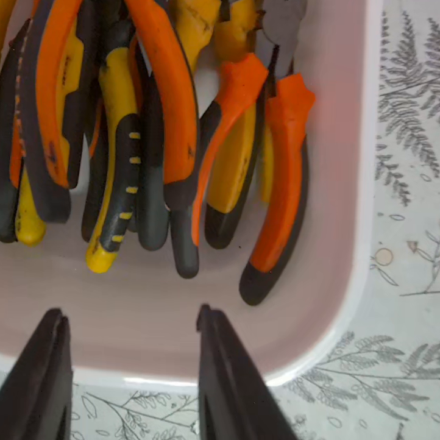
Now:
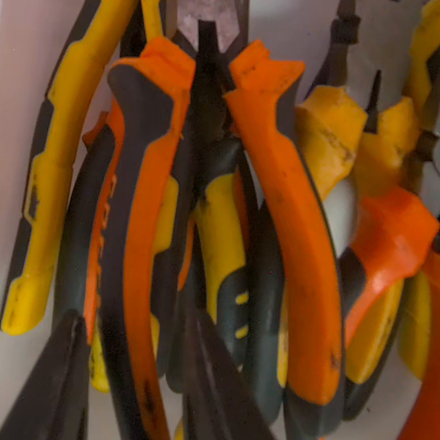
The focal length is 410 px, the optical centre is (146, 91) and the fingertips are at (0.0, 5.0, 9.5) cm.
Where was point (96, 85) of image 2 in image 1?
out of view
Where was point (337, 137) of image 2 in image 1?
[198, 12]
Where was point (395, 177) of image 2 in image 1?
[242, 47]
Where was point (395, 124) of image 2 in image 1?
[241, 11]
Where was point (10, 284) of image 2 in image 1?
out of view
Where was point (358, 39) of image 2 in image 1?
out of view
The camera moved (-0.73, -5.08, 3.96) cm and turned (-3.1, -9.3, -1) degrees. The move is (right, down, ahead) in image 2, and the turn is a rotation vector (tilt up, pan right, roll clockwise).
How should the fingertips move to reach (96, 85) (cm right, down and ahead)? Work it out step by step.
Match in image 1: out of view, so can't triangulate
Depth by eye ≈ 13.9 cm
Right of the camera = (x - centre x) * depth / focal length = (96 - 146) * 13.9 / 410 = -1.7 cm
Down from the camera = (y - centre y) * depth / focal length = (85 - 91) * 13.9 / 410 = -0.2 cm
From the fingertips = (right, down, depth) - fingertips = (-1.7, -0.2, 13.9) - (0.0, 5.0, 9.5) = (-1.7, -5.2, 4.4) cm
Would the fingertips close on that exact spot? no
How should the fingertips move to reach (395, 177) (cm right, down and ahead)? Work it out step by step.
Match in image 1: (242, 47)
Lens distortion: small
With the camera's turn undone = (242, 47) rotated by (3.1, 9.3, 1) degrees = (318, 24)
Shift in y = 24 - 177 = -153 px
Pixels from centre = 24 - 91 = -67 px
Depth = (focal length * move down - pixels from centre * move ahead) / shift = (410 * (-5.08) - (-67) * 3.96) / (-153) = (-2082.8 - (-265.32)) / (-153) = -1817.48 / (-153) = 11.9 cm
Right of the camera ≈ 7.3 cm
Down from the camera ≈ 2.3 cm
From the fingertips = (right, down, depth) - fingertips = (7.3, 2.3, 11.9) - (0.0, 5.0, 9.5) = (7.3, -2.7, 2.4) cm
Would the fingertips close on that exact spot? no
